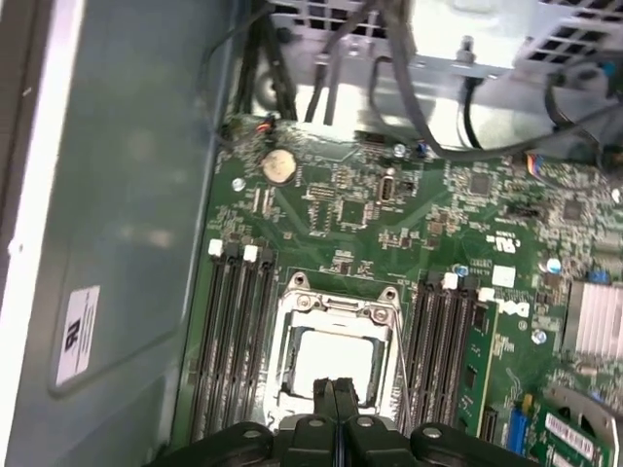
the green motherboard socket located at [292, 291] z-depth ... 23 cm
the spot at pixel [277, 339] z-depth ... 23 cm
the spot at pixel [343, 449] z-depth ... 11 cm
